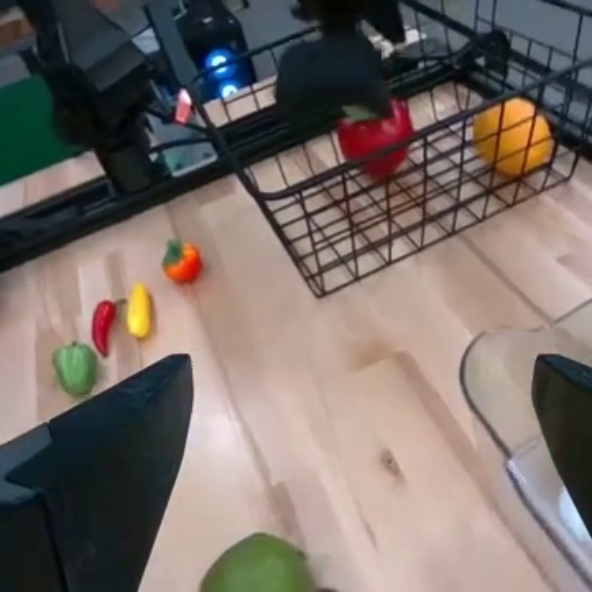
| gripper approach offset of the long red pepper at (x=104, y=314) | 307 mm |
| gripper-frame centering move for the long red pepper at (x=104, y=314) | left 194 mm / down 114 mm |
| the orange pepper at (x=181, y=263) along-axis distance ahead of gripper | 328 mm |
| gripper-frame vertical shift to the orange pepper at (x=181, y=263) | down 76 mm |
